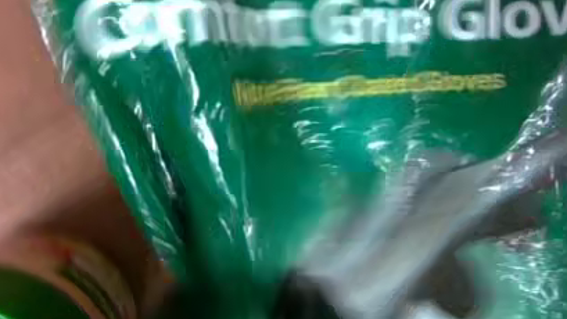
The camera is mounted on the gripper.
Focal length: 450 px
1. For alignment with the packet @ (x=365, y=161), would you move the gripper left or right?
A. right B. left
A. right
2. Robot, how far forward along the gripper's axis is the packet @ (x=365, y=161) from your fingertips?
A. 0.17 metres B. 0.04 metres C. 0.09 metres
C. 0.09 metres
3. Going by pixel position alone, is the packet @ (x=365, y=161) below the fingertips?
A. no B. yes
A. no
